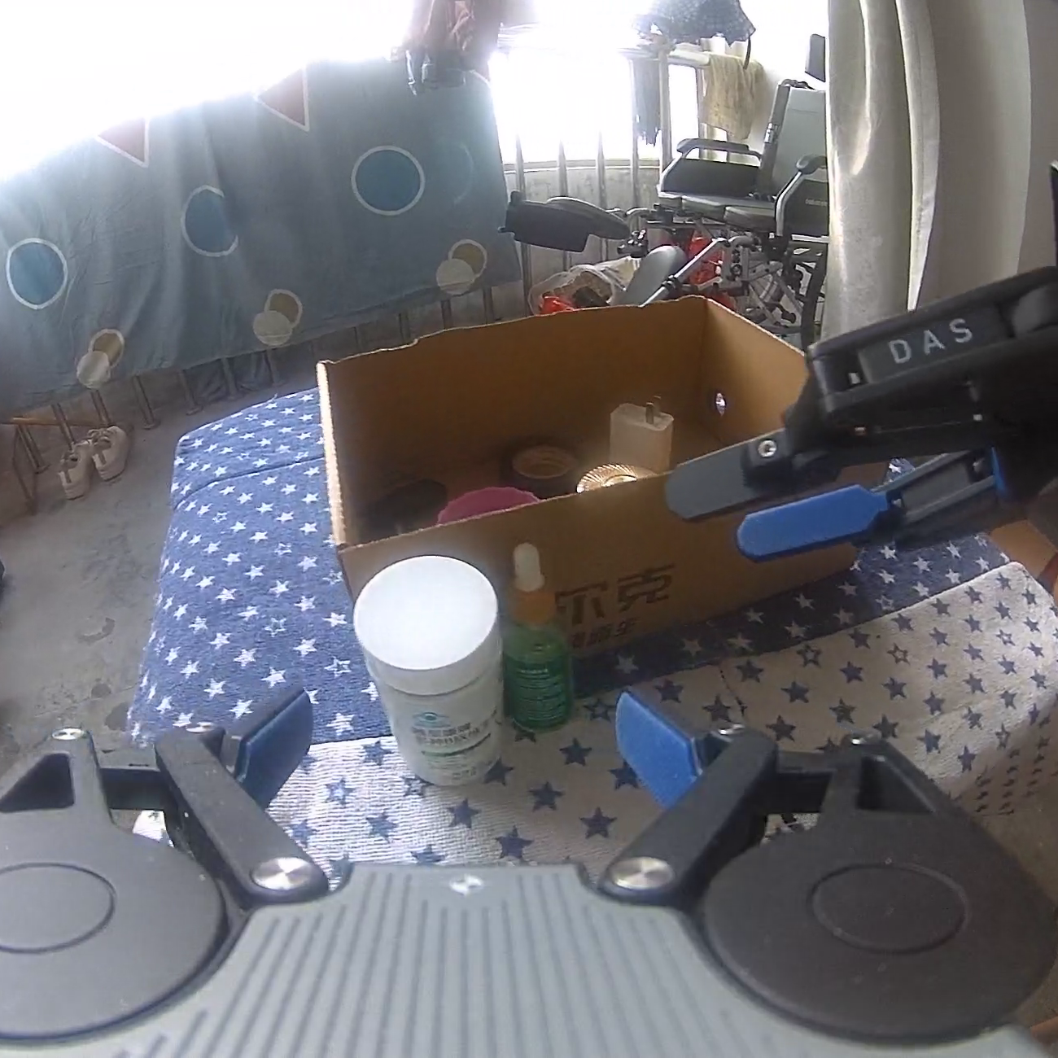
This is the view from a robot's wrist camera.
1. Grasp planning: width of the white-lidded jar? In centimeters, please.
4.8 centimetres
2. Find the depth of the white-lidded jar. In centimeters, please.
21.4 centimetres
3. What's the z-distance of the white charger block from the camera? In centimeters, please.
41.4 centimetres
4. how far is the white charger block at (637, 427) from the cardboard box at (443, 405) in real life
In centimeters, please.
14.4 centimetres
